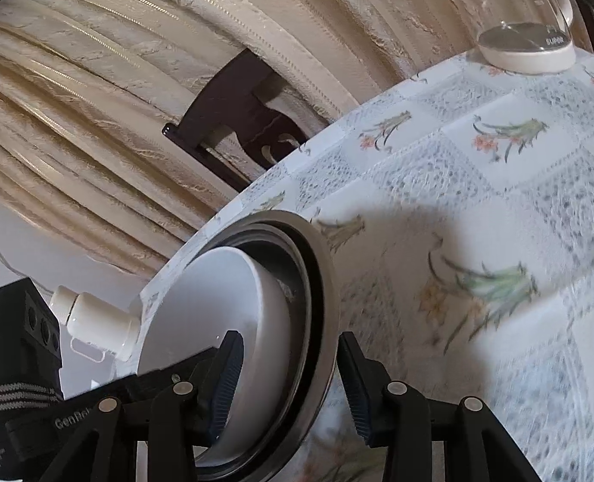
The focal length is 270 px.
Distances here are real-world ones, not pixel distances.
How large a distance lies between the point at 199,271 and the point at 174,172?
0.72 m

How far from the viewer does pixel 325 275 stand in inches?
4.03

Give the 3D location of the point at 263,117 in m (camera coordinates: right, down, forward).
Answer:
(-0.080, -0.310, 0.606)

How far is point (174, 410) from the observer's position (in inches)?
2.21

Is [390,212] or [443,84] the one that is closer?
[390,212]

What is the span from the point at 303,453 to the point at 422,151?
260 mm

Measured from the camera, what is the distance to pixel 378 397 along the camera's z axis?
65 millimetres

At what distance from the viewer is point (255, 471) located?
6.7cm

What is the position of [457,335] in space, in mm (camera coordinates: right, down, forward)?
(85, 47, 114)

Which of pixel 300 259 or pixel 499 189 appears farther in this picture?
pixel 499 189

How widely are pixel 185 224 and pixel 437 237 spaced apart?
84.1 centimetres

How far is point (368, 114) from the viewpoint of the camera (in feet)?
1.05

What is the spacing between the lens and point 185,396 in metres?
0.06

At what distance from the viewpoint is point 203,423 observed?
0.186 feet

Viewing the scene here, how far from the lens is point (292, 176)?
1.199 ft

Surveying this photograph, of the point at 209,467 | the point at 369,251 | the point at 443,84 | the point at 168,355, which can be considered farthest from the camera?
the point at 443,84

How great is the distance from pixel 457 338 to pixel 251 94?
633mm
